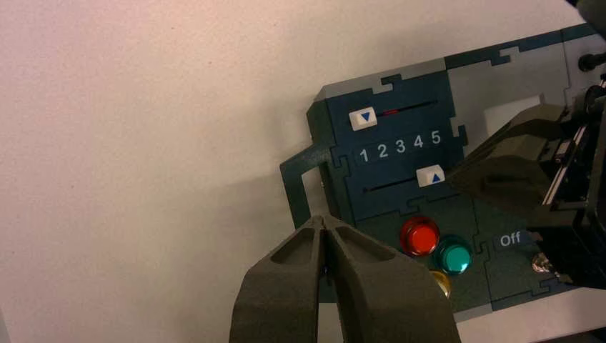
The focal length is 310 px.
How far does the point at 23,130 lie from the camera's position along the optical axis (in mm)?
313

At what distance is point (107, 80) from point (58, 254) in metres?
0.191

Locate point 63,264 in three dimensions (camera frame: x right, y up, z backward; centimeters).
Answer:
(-25.4, -9.7, -32.6)

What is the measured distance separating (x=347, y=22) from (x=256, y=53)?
10.1cm

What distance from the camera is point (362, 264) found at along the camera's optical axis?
0.087m

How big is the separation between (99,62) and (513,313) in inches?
21.02

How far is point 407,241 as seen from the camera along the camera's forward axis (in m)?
0.250

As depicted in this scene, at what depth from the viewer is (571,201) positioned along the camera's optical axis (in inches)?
5.48

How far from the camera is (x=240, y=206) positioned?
1.089ft

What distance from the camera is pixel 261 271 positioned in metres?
0.084

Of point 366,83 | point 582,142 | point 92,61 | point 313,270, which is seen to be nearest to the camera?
point 313,270

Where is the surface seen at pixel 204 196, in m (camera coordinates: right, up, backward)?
(-0.103, -0.025, -0.329)

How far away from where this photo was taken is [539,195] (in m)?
0.175

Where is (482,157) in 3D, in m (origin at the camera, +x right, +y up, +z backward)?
(0.117, 0.010, -0.200)

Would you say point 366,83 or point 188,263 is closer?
point 366,83

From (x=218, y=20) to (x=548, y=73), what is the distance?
1.000ft

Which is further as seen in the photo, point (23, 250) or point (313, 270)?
point (23, 250)

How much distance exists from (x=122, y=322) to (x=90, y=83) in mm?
256

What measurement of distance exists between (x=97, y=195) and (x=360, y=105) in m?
0.283

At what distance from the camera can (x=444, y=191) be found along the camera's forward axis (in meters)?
0.254

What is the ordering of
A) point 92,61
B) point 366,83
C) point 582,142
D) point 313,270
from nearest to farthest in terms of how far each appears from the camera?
point 313,270 < point 582,142 < point 366,83 < point 92,61

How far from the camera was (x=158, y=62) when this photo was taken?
1.035 feet

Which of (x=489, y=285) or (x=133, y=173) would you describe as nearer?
(x=489, y=285)
